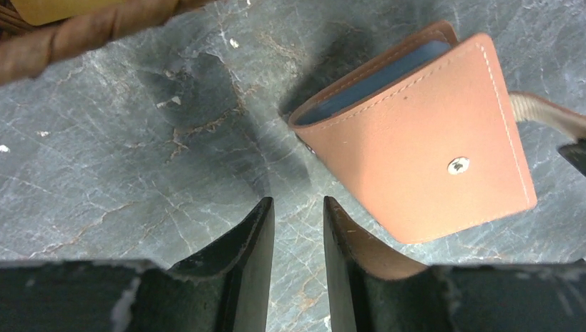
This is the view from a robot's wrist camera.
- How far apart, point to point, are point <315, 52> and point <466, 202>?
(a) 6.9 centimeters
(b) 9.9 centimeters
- b
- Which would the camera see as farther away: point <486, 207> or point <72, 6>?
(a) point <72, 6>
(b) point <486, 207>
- b
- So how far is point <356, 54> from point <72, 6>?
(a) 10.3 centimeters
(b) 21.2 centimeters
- a
